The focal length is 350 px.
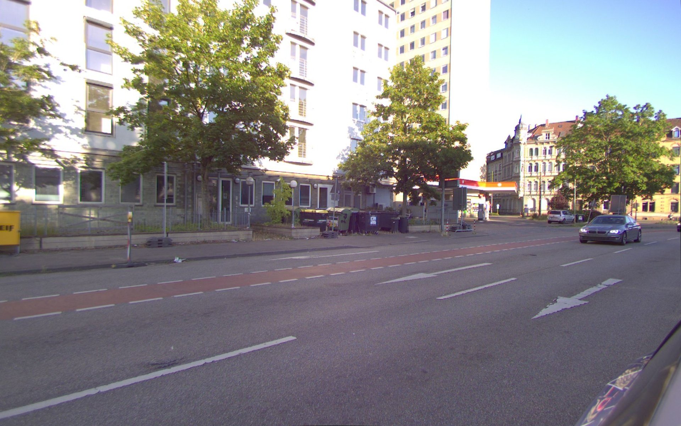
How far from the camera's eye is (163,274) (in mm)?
8194

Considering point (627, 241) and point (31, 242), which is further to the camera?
point (627, 241)

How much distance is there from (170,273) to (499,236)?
18976mm

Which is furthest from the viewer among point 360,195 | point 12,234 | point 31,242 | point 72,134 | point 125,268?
point 360,195

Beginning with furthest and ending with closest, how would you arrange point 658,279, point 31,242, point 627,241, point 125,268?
1. point 627,241
2. point 31,242
3. point 125,268
4. point 658,279

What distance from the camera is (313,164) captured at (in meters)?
25.5

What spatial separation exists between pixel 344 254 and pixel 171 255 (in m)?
5.71

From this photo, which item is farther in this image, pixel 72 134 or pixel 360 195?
pixel 360 195

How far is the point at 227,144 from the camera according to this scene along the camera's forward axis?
537 inches

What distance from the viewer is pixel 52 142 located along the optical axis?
15.5 metres

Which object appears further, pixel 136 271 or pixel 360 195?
pixel 360 195

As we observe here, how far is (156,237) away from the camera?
12607 millimetres

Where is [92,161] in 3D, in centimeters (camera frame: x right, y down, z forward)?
(-1138, -214, 1647)

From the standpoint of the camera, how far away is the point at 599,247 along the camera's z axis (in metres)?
14.7

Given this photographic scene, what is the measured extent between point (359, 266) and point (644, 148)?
5298 centimetres

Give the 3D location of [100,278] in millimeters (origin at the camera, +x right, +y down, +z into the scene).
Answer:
(-5205, 1478, 7790)

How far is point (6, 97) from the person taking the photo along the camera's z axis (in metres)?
9.85

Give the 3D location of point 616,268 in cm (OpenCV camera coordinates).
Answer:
(740, 151, 927)

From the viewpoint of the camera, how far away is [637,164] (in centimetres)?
4283

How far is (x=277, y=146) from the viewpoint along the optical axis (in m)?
15.5

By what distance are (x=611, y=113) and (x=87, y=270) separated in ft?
193

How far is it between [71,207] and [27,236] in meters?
2.23

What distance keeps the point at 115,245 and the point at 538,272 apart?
522 inches
